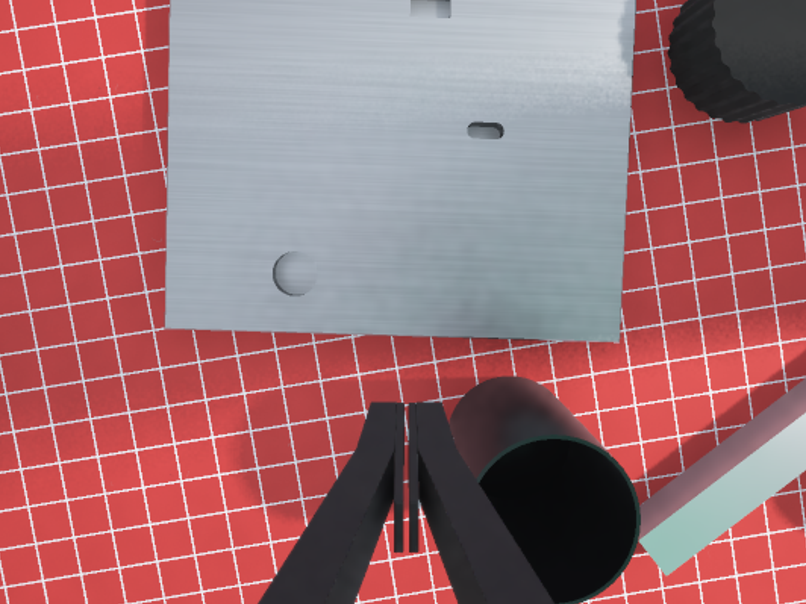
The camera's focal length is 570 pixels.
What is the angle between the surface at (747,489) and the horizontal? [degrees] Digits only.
0
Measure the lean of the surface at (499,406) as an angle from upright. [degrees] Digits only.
0
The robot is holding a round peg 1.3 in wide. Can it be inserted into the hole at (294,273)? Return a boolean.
false
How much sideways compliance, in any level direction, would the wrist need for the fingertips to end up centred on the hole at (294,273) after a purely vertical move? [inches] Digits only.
2.0
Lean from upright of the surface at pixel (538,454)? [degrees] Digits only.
90
